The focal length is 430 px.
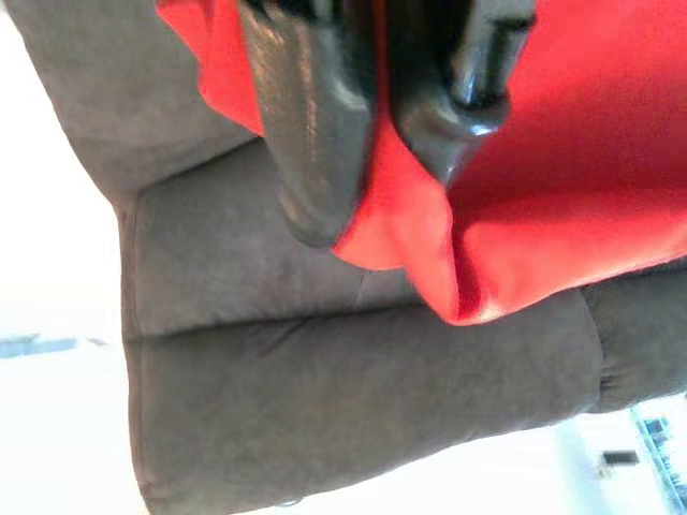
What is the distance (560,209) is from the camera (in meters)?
0.081

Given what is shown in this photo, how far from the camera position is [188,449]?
46.8 cm

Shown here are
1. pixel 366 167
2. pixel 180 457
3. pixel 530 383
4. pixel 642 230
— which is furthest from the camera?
pixel 530 383

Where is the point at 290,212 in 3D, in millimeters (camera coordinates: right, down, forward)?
(-10, -7, 75)

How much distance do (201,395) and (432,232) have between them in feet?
1.582

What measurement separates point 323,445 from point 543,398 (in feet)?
1.122

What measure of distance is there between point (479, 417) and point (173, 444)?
1.278 feet

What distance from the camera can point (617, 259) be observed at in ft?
0.268

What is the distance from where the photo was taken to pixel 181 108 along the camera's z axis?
0.435 m

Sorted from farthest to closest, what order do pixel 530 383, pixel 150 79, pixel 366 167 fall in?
pixel 530 383
pixel 150 79
pixel 366 167

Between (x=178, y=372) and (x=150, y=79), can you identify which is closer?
(x=150, y=79)

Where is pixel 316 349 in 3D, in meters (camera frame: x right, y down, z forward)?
(-0.040, 0.117, 0.528)

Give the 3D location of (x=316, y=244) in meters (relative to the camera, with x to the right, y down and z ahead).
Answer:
(-0.006, -0.002, 0.080)

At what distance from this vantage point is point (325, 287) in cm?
55.7

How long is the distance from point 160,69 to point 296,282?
0.916 ft

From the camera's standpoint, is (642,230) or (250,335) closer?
(642,230)

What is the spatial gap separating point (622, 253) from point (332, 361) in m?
0.469

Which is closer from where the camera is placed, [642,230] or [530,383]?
[642,230]

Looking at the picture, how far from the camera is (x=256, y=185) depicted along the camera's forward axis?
20.69 inches

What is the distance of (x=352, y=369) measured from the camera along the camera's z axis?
0.528m

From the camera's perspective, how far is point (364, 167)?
6.0cm

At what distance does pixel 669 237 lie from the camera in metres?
0.083

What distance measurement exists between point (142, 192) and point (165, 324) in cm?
16.8
